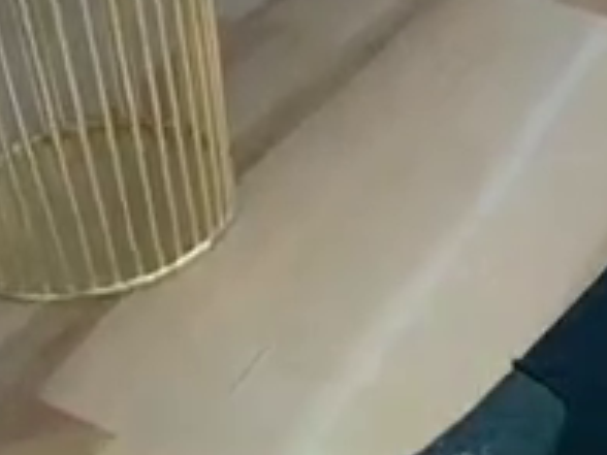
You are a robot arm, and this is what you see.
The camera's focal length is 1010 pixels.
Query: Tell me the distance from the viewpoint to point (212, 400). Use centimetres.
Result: 27.5 centimetres
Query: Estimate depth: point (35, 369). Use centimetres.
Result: 28.9 centimetres
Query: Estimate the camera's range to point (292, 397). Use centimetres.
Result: 27.3 centimetres
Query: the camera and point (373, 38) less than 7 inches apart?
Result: nope
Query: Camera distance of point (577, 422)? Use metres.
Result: 0.066 metres
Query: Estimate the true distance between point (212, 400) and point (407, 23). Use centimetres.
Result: 19.7 centimetres
